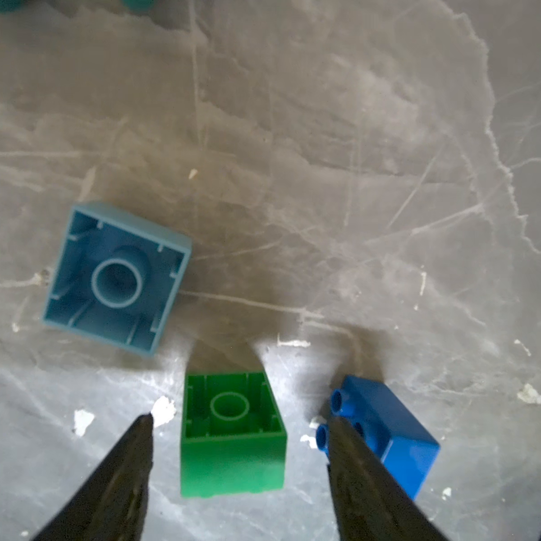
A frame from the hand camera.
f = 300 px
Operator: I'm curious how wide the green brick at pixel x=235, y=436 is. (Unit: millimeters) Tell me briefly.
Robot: The green brick at pixel x=235, y=436 measures 32 mm across.
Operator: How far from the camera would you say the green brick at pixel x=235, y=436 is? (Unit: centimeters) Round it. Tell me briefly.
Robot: The green brick at pixel x=235, y=436 sits 9 cm from the camera.
